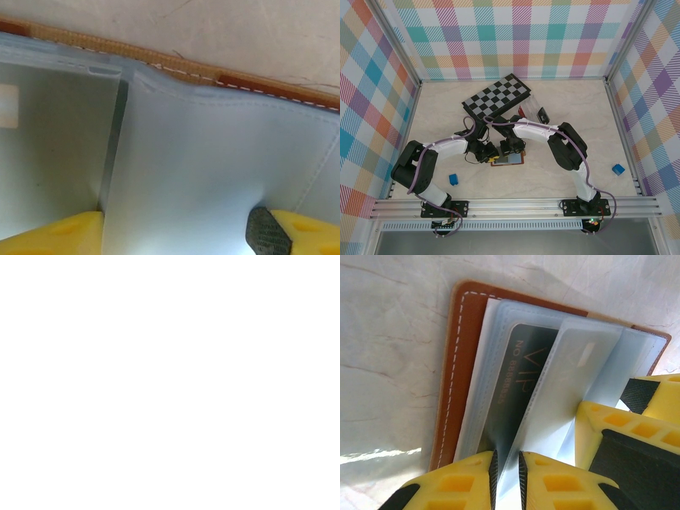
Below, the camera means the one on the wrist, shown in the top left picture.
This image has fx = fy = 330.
[request] So how far away from us is the pale leaf near (190,153) in this picture? Use a full sentence.
[reply] The pale leaf near (190,153) is at a depth of 77 millimeters.
[request] Shift needed to aim at the pale leaf near (190,153), excluding any forward motion? Use a full sentence.
[reply] Aligning the claw with the pale leaf near (190,153) in the gripper frame takes 1 millimeter right and 28 millimeters up.
